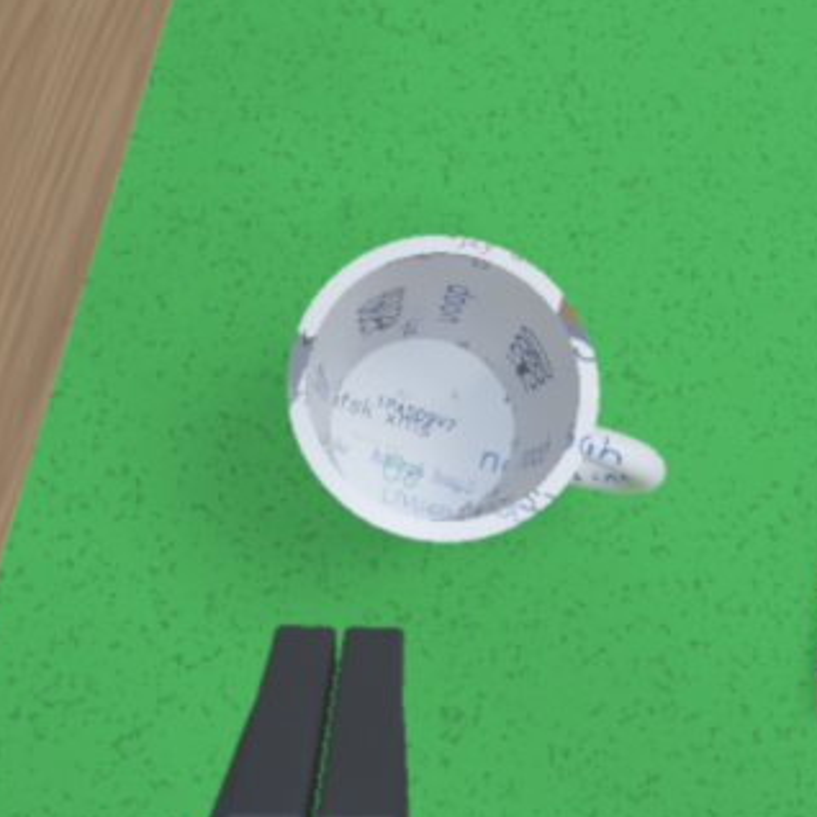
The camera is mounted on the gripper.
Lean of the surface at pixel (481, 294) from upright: 3°
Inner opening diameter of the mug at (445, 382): 7.1cm
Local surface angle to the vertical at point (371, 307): 3°
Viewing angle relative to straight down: 11°
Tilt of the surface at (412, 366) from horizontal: 0°
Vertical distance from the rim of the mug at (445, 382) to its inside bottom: 6.9cm
